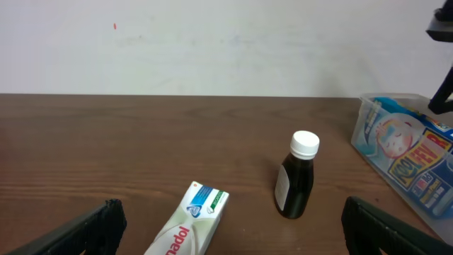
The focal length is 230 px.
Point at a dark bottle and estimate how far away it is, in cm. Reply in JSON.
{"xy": [296, 176], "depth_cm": 26.5}
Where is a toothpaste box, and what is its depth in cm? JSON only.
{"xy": [189, 227], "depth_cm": 24.4}
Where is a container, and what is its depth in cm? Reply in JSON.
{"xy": [396, 142], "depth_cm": 33.3}
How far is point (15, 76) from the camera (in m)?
0.571
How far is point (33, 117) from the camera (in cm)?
49.3
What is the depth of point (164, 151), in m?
0.410
